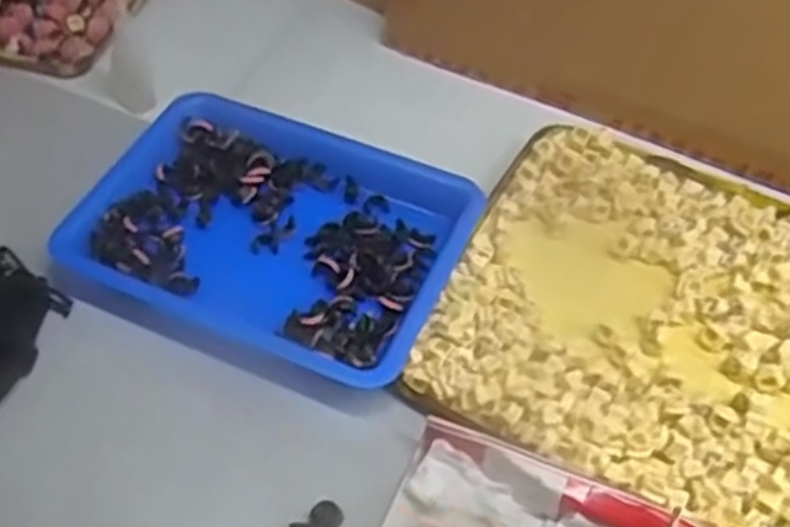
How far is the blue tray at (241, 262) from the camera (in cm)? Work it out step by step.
Edges: (100, 177), (438, 300)
Physical span ~ 21.9 cm
Span in the image = sqrt((438 - 100)**2 + (300 - 177)**2) = 360 px
Focal length ~ 860 px
Distance from the camera = focal length * physical span / span in the image = 860 * 21.9 / 360 = 52.3 cm
